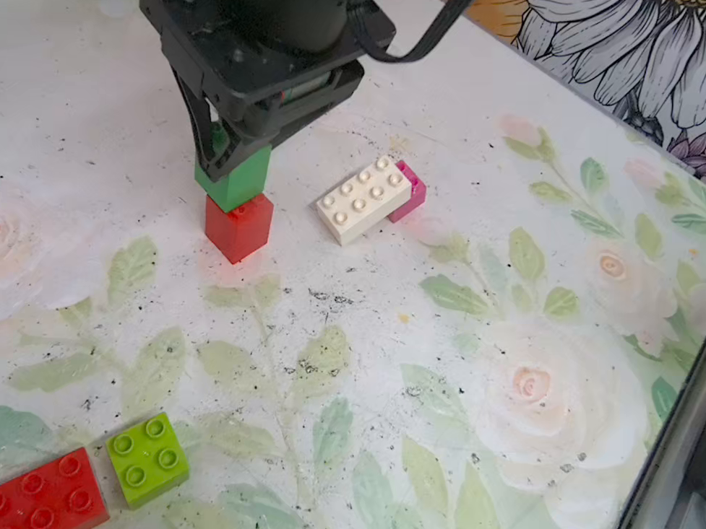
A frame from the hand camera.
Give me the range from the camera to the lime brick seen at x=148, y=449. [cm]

approximately 23.7 centimetres

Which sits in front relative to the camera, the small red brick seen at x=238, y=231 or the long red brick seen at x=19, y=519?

the long red brick

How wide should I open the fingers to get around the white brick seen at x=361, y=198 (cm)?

approximately 3.8 centimetres

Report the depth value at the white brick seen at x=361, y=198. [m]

approximately 0.349 metres

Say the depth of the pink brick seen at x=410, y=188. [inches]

approximately 13.9 inches

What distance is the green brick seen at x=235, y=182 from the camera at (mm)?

approximately 285 millimetres

